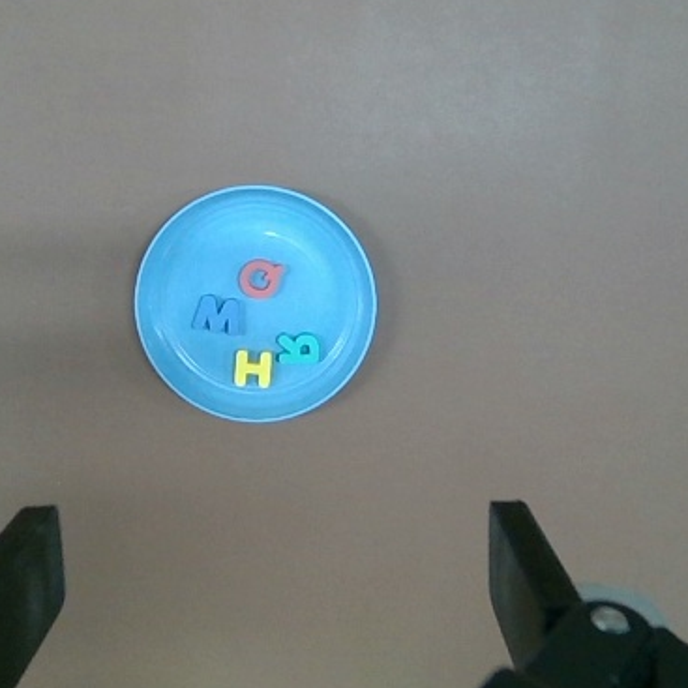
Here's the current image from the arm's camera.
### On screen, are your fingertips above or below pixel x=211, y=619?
above

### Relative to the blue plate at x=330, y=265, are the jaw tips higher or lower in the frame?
lower

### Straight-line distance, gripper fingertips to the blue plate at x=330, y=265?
about 44.3 centimetres

